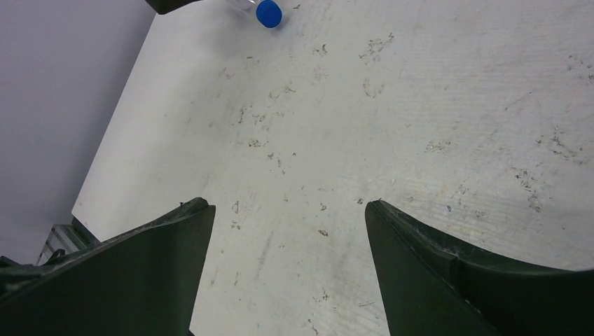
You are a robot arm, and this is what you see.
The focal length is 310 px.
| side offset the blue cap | 29mm left |
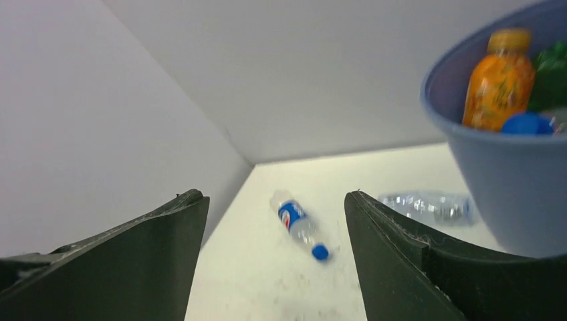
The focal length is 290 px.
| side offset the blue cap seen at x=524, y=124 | 192mm right |
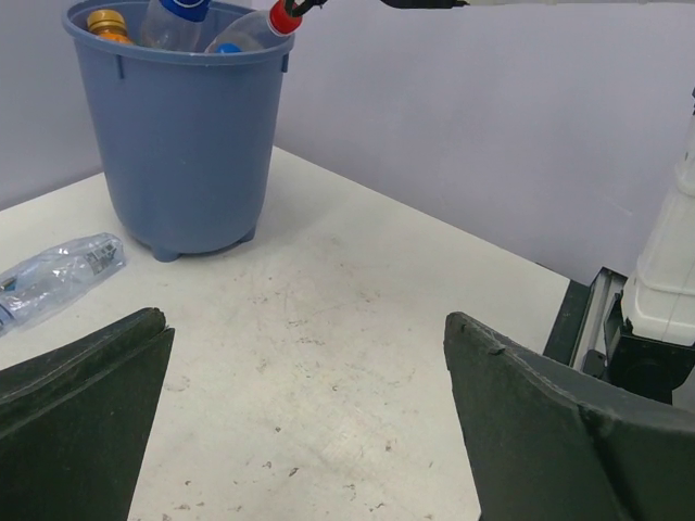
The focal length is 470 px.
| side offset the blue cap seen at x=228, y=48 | 89mm left |
